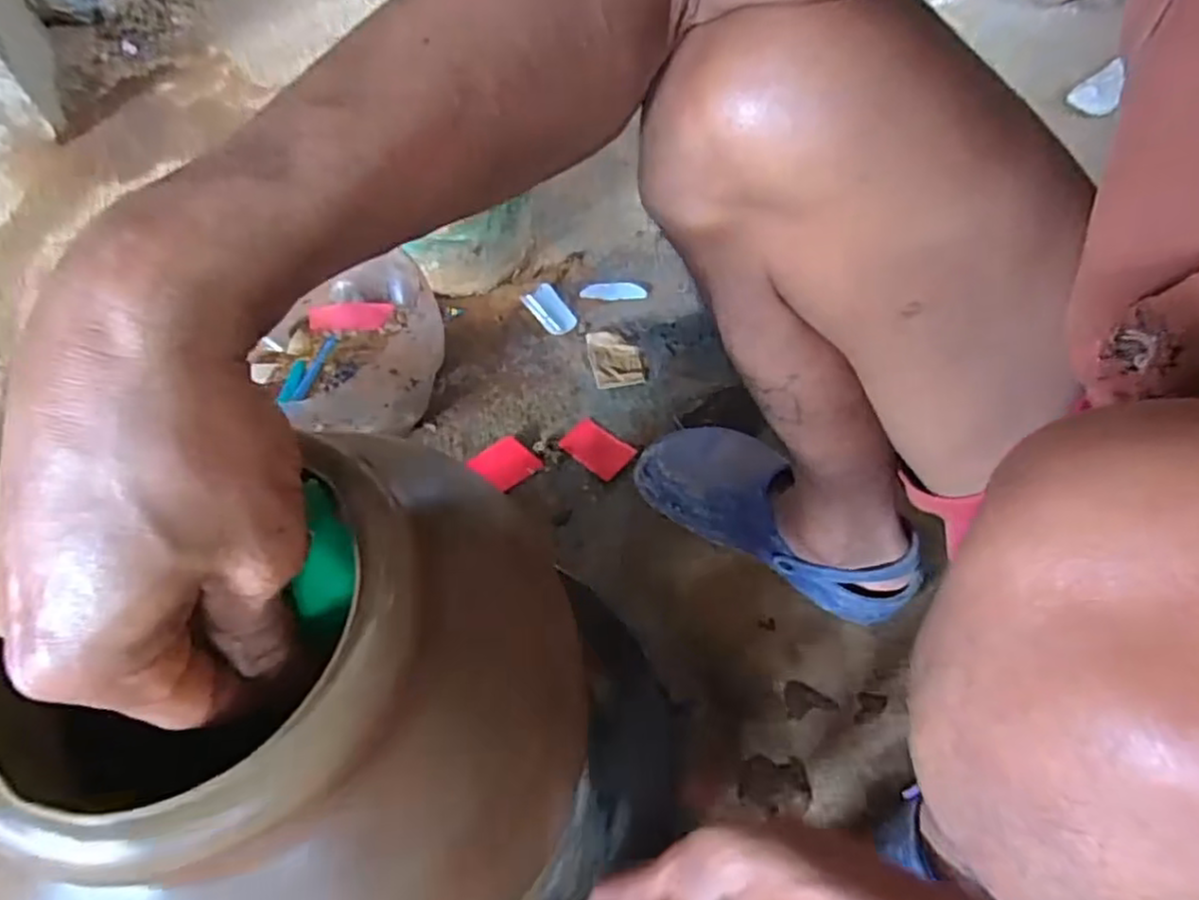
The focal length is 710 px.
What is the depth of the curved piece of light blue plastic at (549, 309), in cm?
83.6
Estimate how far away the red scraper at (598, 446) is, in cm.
73.2
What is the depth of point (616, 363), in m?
0.78
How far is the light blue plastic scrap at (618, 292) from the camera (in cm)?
85.2
